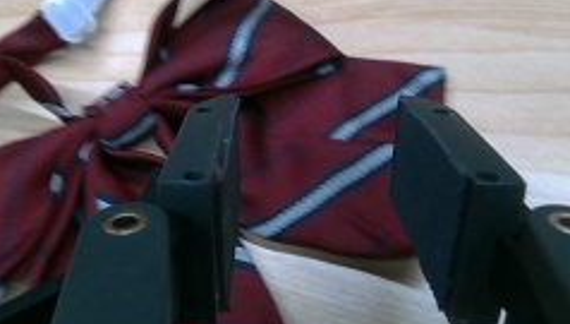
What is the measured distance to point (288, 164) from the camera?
14.5 centimetres

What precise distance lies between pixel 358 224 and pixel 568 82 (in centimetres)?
8.0

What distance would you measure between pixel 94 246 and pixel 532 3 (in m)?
0.164

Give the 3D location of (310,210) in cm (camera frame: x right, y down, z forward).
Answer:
(0.6, 1.2, 13.9)

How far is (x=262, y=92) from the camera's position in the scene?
15.5cm

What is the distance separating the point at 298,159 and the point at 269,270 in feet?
0.101

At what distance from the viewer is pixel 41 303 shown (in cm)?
6.6

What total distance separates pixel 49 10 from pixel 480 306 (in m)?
0.151

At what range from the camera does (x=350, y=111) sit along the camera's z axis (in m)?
0.151

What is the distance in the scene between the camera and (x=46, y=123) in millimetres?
164

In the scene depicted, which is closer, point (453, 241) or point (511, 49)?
point (453, 241)

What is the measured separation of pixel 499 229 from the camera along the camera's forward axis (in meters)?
0.075

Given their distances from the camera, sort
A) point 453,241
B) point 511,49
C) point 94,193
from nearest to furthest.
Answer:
point 453,241
point 94,193
point 511,49

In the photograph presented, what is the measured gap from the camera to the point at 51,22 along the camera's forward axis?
16.4 cm

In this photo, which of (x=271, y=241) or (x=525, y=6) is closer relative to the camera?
(x=271, y=241)

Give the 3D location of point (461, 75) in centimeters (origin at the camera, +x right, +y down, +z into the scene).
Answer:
(5.4, -2.7, 16.1)

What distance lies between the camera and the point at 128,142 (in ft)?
0.478

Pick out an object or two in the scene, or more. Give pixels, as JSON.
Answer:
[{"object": "bow tie", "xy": [283, 73]}]
